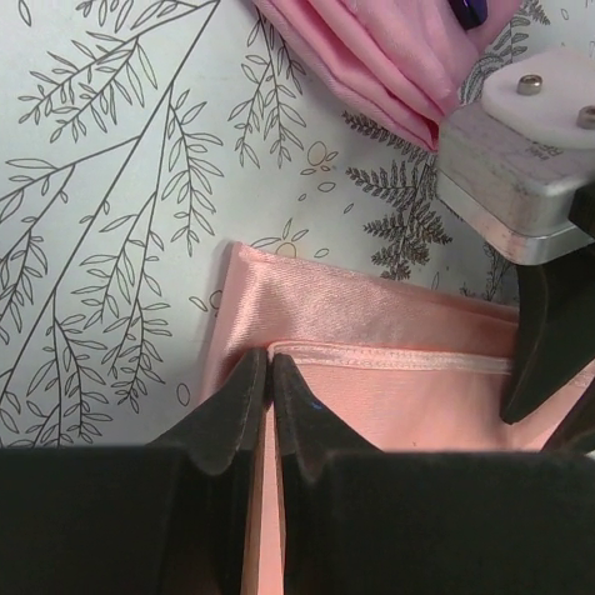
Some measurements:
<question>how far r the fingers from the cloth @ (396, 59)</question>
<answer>9.4 centimeters</answer>
